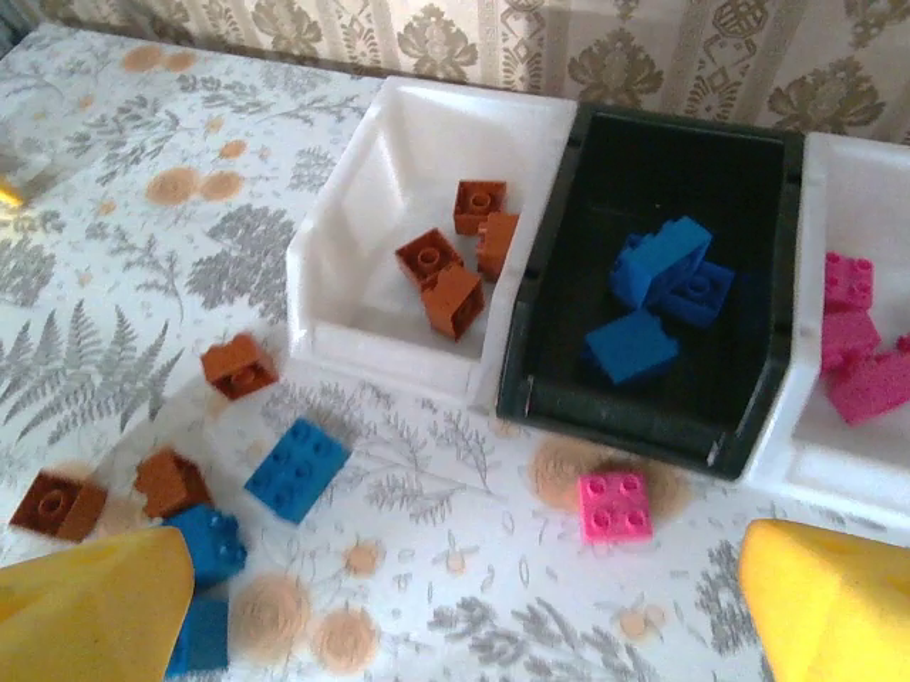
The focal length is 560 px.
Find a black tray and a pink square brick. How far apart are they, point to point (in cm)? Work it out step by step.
Black tray: at (636, 171), depth ≈ 33.5 cm
Pink square brick: at (614, 498), depth ≈ 27.0 cm
Gap across the image ≈ 18.2 cm
Depth gap = 33.5 - 27.0 = 6.5 cm
Straight-line distance = √(gap across the image² + depth gap²) = √(18.2² + 6.5²) = 19.3 cm
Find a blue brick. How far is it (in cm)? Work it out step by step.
Pixel: (299, 469)
Edges: (269, 506), (326, 435)
Apparent size = √((326 - 269)² + (506 - 435)²) = 91 px
Real size ≈ 4.5 cm
Depth = focal length · real size / apparent size = 560 · 4.5 / 91 = 27.7 cm
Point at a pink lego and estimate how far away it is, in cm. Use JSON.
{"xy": [848, 276], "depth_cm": 30.9}
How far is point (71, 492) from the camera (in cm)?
30.1
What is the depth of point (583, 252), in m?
0.361
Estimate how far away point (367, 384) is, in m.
0.335
